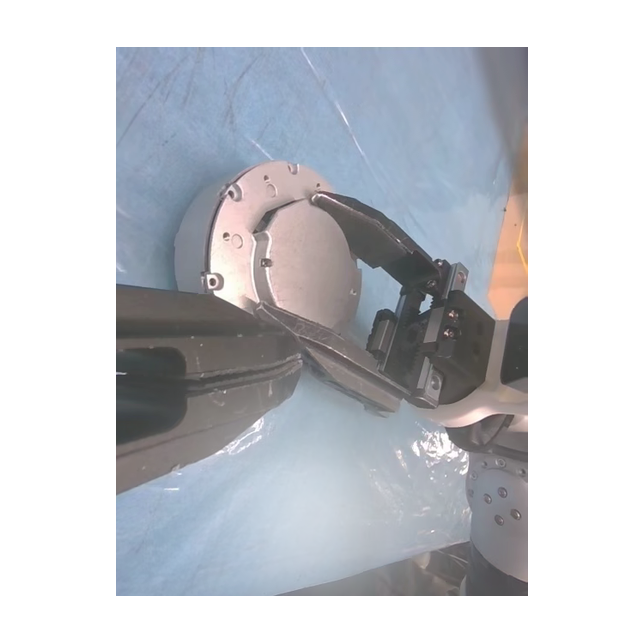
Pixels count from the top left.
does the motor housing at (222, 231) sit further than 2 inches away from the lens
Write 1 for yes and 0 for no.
1
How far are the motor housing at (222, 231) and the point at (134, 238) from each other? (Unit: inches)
1.6
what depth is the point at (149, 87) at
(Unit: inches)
5.2
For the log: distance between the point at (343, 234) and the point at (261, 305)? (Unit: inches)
2.4
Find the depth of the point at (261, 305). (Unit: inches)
4.9
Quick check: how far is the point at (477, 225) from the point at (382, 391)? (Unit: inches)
14.9
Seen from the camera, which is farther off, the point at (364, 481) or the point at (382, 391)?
point at (364, 481)
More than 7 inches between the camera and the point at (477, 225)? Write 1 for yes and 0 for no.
1
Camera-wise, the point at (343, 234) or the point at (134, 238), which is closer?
point at (134, 238)
